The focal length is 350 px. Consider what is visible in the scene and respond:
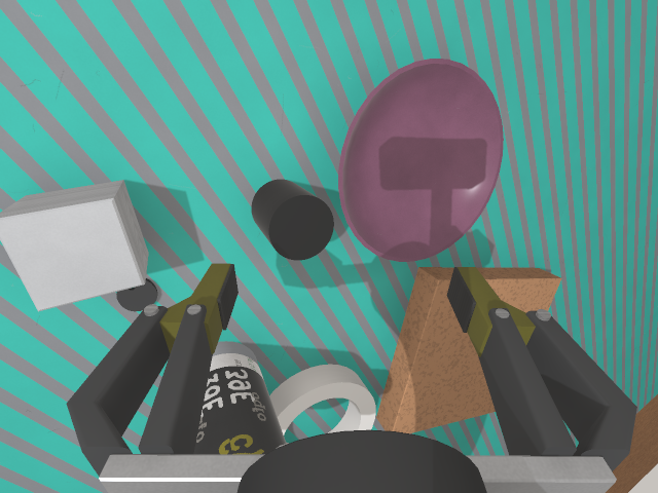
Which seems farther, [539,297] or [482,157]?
[539,297]

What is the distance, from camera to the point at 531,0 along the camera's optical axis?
0.263m

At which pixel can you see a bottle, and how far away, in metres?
(236, 407), 0.205 metres

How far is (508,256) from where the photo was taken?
36.1cm

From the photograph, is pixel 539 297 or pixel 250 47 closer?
pixel 250 47

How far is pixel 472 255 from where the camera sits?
1.110 ft

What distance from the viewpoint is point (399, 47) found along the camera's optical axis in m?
0.235

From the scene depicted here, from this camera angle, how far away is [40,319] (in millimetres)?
207

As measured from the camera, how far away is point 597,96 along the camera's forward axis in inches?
12.97

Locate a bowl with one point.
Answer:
(421, 159)

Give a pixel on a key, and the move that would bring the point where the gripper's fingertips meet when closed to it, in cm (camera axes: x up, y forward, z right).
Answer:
[138, 297], offset (-1.7, 6.5, -12.8)

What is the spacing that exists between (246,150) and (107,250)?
0.098 m

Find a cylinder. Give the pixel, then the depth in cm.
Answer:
(292, 219), 19.7 cm

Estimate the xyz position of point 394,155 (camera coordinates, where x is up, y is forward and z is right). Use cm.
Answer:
(6.8, 25.9, 4.9)

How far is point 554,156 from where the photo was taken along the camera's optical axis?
0.335 metres

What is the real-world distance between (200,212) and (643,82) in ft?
1.447

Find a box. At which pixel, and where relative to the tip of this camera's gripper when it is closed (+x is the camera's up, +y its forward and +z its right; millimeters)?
(446, 355), offset (-90, 176, 106)

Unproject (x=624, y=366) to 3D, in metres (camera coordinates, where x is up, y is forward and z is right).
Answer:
(-0.204, 0.590, 0.503)

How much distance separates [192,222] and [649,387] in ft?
2.940

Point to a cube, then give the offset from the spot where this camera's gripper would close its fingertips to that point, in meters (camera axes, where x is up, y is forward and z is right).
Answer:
[75, 243], offset (0.016, 0.003, -0.123)

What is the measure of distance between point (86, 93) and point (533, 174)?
0.355 m

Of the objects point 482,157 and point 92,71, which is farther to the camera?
point 482,157

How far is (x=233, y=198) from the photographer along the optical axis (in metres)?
0.227
